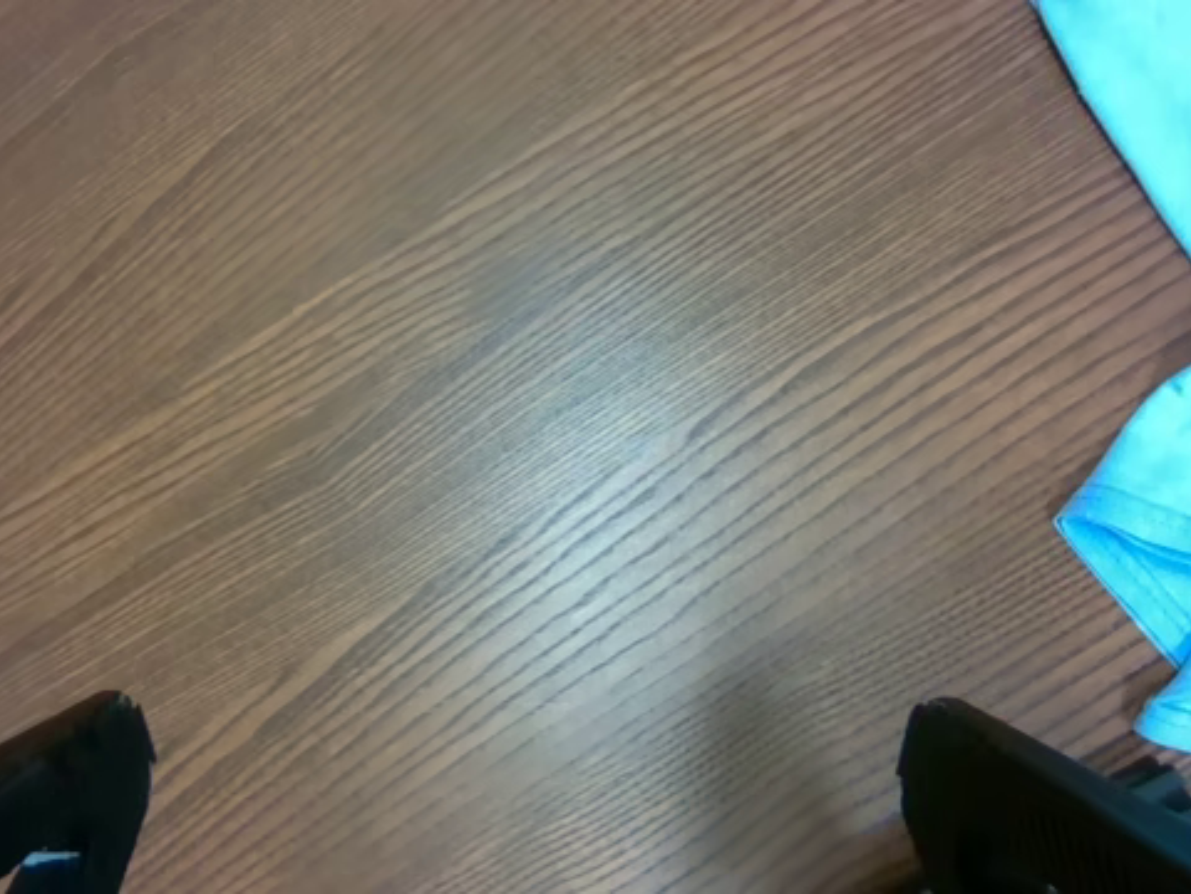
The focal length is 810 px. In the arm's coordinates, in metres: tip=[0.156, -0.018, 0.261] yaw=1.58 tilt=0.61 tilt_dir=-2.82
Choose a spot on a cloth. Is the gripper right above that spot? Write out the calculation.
Cloth: at (1189, 522)
Where the gripper would land: (657, 612)
Offset right in the picture ≈ 0.202 m
Offset up in the picture ≈ 0.037 m
Picture right, in the arm's axes = (cos(yaw), sin(yaw)) = (cos(1.58), sin(1.58)) = (-0.009, 1.000)
Picture up, in the arm's axes = (-sin(yaw), cos(yaw)) = (-1.000, -0.009)
Move = offset right × picture right + offset up × picture up = 0.202 × (-0.009, 1.000) + 0.037 × (-1.000, -0.009) = (-0.039, 0.202) m
Goal = tip + move = (0.156, -0.018) + (-0.039, 0.202) = (0.117, 0.184) m
Distance to move = √((-0.039)² + 0.202²) = 0.206 m
Lined up (within 0.02 m)? 0.206 ≥ 0.02, so no
